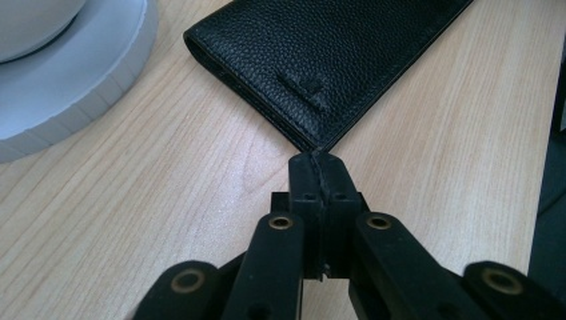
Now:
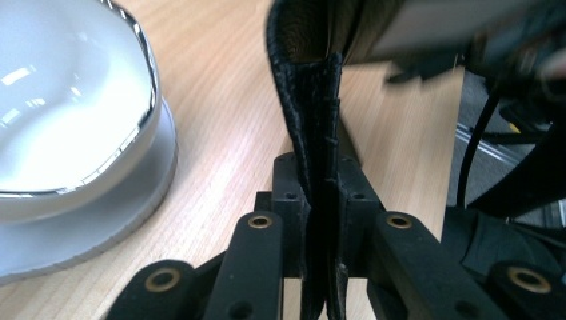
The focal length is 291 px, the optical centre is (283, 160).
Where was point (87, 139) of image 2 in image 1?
out of view
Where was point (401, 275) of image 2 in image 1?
on the gripper
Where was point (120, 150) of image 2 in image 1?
out of view
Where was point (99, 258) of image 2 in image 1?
[46, 151]
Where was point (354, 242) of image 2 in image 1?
on the gripper
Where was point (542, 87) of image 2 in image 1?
moved
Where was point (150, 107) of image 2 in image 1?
out of view
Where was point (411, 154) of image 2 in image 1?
[501, 25]
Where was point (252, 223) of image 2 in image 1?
on the gripper
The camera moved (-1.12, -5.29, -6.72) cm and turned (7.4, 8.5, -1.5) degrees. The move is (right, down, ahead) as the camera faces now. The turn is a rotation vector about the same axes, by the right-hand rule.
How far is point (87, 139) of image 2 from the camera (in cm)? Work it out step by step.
In image 1: out of view, so can't triangulate
Depth by eye ≈ 19.8 cm
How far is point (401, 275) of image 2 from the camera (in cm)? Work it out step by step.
In image 1: it moves with the camera, so can't triangulate
Depth by eye ≈ 5.7 cm
